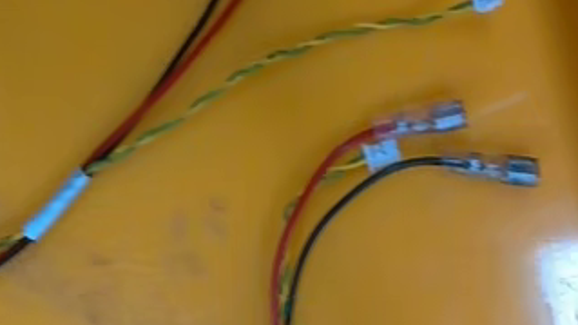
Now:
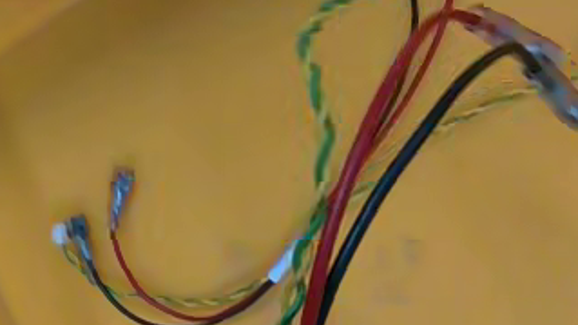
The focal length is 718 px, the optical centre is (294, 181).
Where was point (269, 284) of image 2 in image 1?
[24, 241]
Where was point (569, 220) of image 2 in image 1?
[409, 191]
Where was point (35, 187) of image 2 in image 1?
out of view
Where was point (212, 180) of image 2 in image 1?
out of view
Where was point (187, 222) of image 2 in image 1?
out of view
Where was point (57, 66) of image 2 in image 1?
out of view
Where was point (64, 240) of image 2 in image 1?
out of view
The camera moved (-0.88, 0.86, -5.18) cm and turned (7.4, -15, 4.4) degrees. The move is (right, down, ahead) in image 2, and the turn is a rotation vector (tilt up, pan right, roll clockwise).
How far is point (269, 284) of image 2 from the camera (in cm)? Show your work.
Same point in image 1: (24, 241)
Lens distortion: small
With the camera's turn undone = (24, 241) rotated by (-7.4, 15, -4.4) degrees = (229, 343)
Shift in y = 343 - 284 = 59 px
Pixels from centre = 343 - 181 = 162 px
Depth = (focal length * move down - pixels from centre * move ahead) / shift = (718 * 0.86 - 162 * (-5.18)) / 59 = (617.48 - (-839.16)) / 59 = 1456.64 / 59 = 24.7 cm
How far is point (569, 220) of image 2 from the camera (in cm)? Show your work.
Same point in image 1: (409, 191)
Lens distortion: small
With the camera's turn undone = (409, 191) rotated by (-7.4, 15, -4.4) degrees = (622, 272)
Shift in x = 622 - 569 = 53 px
Pixels from centre = 622 - 294 = 328 px
Depth = (focal length * move right - pixels from centre * move ahead) / shift = (718 * (-0.88) - 328 * (-5.18)) / 53 = (-631.84 - (-1699.04)) / 53 = 1067.2 / 53 = 20.1 cm
